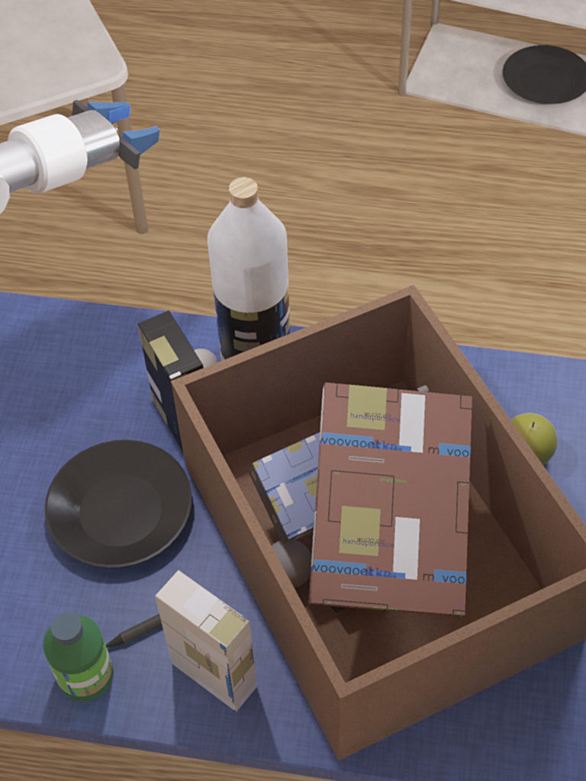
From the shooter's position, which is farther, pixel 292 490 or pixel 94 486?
pixel 94 486

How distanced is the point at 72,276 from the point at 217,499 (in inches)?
60.12

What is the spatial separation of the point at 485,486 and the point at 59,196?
5.834 ft

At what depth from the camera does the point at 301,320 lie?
8.877ft

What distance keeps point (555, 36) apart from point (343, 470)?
7.424 ft

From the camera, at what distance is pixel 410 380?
5.017 ft

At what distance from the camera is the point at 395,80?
3.140 meters

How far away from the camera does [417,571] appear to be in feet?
4.157

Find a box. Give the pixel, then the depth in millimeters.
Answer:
(207, 640), 1205 millimeters

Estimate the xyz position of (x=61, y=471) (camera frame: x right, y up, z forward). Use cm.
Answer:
(-27.1, -9.5, 146.7)

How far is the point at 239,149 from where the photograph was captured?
3012 mm

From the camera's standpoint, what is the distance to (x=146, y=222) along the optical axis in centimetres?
283.9

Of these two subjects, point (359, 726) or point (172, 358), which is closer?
point (359, 726)

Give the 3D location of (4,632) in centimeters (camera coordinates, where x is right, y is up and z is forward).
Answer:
(-31.7, -26.6, 137.7)

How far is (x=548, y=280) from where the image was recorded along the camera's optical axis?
9.041 ft

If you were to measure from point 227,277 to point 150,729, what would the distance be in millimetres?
491

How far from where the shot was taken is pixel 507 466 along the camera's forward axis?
134.6cm

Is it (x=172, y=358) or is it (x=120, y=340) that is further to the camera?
(x=120, y=340)
